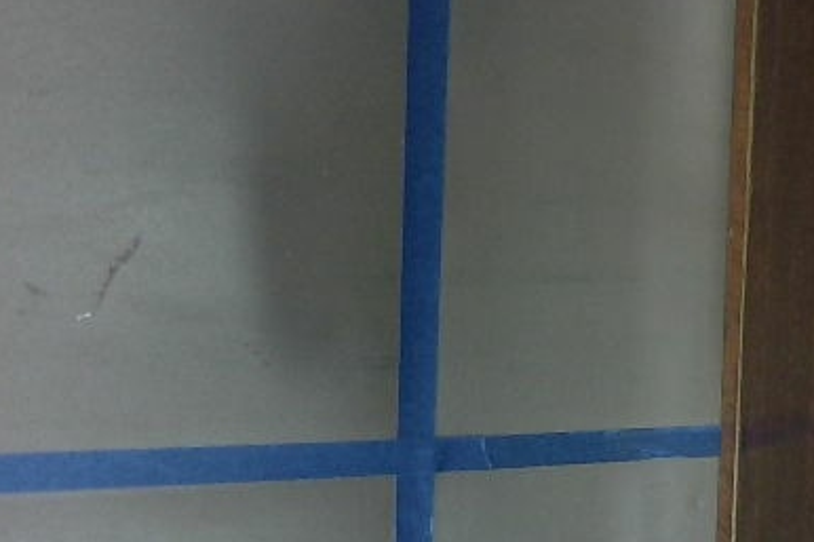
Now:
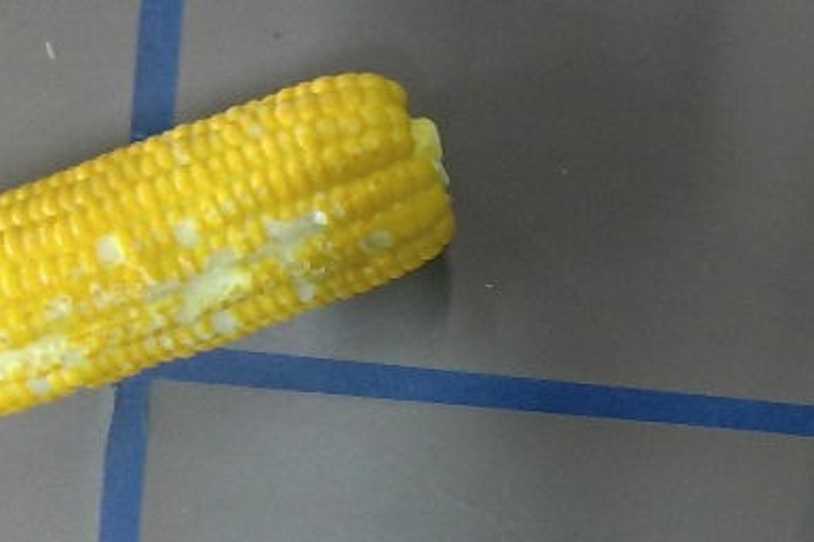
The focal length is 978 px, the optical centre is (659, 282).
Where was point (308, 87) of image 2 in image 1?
out of view
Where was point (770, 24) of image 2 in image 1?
out of view
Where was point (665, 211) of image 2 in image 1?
out of view
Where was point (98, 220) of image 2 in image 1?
out of view
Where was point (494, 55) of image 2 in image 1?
out of view
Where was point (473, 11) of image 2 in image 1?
out of view
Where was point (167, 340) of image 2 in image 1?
out of view
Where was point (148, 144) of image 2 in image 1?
out of view
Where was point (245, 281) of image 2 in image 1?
out of view
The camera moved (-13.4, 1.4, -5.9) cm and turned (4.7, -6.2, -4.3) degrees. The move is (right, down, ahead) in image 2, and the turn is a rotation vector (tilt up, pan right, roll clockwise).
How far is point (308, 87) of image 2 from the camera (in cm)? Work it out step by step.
Match in image 1: out of view, so can't triangulate
Depth by eye ≈ 23.5 cm
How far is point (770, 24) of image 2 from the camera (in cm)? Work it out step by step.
Match in image 1: out of view, so can't triangulate
Depth by eye ≈ 28.7 cm
